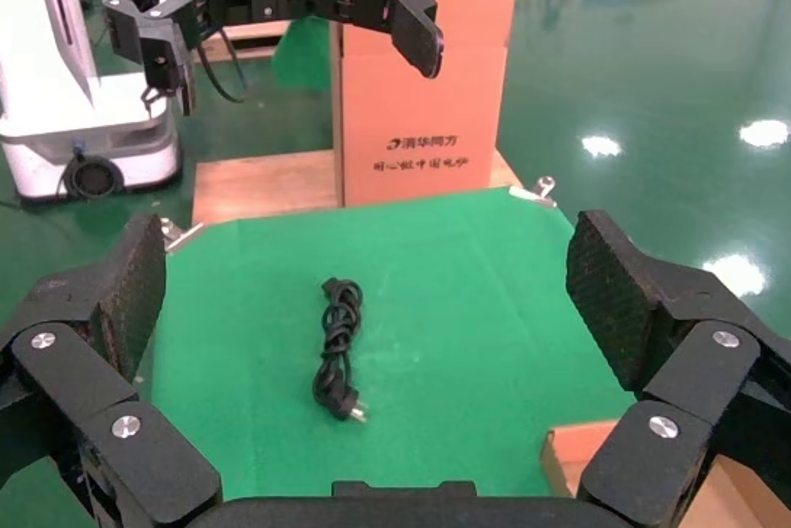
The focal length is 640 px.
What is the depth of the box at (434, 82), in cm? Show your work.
Physical size ≈ 38.0 cm
Edge pixels: (335, 82), (502, 82)
Size in the image = 502 − 335 = 167 px
Distance = focal length × physical size / size in the image = 640 × 38.0 / 167 = 145.6 cm
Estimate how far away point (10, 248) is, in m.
1.965
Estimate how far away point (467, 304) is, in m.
0.804
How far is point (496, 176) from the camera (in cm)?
172.3
